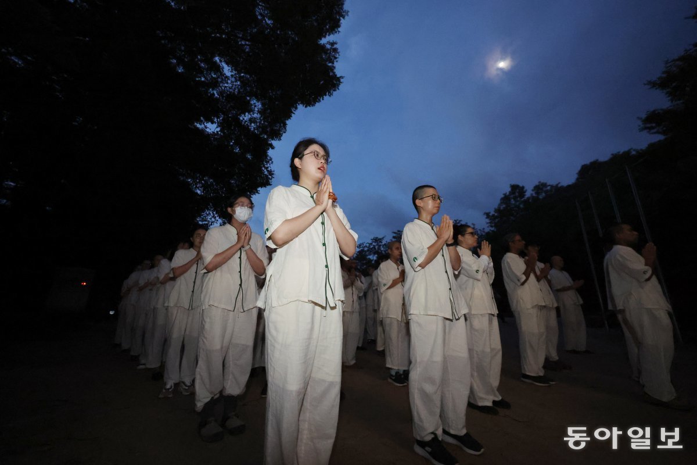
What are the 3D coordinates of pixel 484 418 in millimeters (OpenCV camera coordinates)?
(1451, 1986, 3551)

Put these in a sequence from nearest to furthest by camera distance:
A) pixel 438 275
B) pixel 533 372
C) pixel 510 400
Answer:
1. pixel 438 275
2. pixel 510 400
3. pixel 533 372

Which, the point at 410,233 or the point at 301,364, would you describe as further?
the point at 410,233

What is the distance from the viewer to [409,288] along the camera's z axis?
301 cm

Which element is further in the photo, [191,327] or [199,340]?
[191,327]

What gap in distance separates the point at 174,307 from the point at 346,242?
3839 millimetres

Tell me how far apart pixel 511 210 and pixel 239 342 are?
51478mm

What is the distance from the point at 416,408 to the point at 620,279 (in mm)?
3515

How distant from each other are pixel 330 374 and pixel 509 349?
8004mm

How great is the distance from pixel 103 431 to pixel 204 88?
11482mm

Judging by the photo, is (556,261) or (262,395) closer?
(262,395)

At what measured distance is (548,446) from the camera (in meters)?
2.90

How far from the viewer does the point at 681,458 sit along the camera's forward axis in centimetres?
273

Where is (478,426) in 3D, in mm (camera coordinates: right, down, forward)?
(1308, 1943, 3328)

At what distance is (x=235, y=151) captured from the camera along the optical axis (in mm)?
13172

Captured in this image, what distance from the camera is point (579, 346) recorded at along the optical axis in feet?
25.1

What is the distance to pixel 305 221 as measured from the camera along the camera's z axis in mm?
1806

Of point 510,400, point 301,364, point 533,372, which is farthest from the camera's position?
point 533,372

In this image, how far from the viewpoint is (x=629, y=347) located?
500 centimetres

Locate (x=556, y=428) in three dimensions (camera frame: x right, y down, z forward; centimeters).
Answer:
(206, 194, 329)

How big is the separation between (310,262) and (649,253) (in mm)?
4416

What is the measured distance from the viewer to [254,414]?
145 inches

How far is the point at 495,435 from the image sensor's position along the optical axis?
3119 mm
